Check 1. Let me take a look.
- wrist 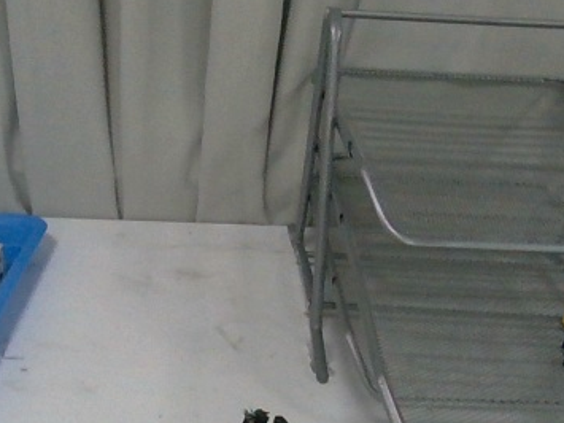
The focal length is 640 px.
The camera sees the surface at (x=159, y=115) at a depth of 677mm.
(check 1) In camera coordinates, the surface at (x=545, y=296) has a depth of 653mm.
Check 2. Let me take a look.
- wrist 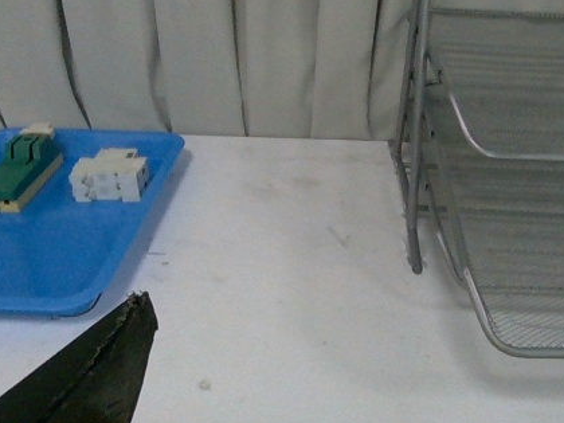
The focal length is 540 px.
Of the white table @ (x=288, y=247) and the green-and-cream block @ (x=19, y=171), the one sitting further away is the green-and-cream block.
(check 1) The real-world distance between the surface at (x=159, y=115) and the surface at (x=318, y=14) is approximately 188mm.
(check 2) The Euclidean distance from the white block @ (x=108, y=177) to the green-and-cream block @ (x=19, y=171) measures 108mm.
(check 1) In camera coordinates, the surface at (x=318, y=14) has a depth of 634mm.
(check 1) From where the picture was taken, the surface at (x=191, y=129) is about 693mm away.
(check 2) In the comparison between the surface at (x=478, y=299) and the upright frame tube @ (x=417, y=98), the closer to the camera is the surface at (x=478, y=299).
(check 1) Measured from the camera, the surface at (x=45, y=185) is 693mm away.
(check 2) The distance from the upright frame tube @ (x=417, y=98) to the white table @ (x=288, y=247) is 194mm.
